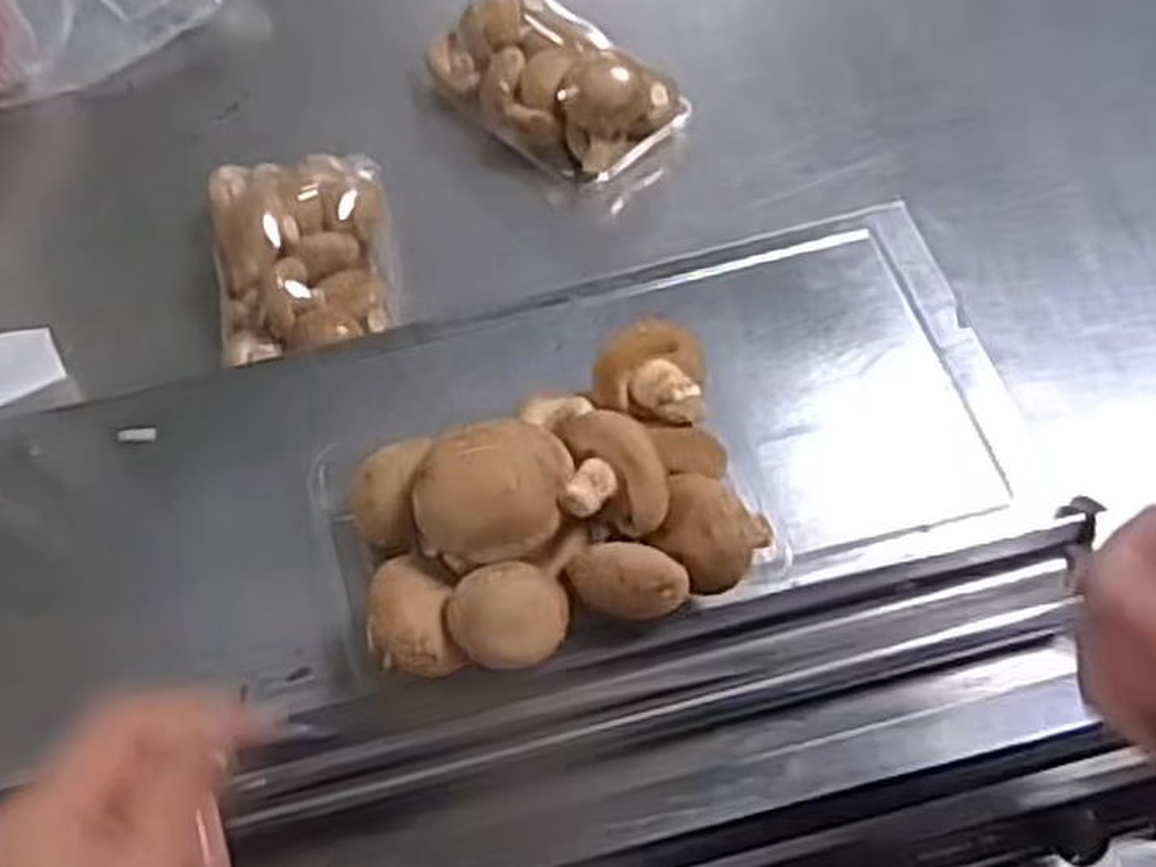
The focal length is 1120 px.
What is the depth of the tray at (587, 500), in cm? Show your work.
Edge pixels: (365, 590), (725, 449)
Actual size: about 15.4 cm
Size in pixels = sqrt((725 - 365)^2 + (590 - 449)^2) = 387 px
Distance from the camera = focal length * actual size / size in pixels = 1120 * 15.4 / 387 = 44.6 cm
